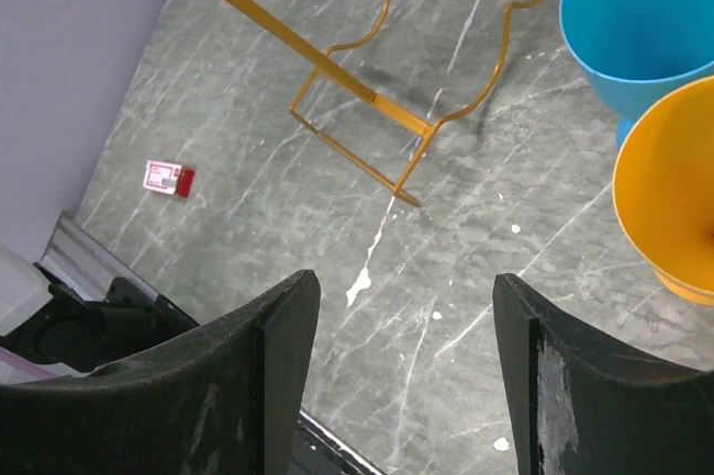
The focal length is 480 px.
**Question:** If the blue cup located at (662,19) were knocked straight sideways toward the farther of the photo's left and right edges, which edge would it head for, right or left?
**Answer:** left

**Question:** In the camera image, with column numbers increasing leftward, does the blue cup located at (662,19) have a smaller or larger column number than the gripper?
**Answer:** smaller

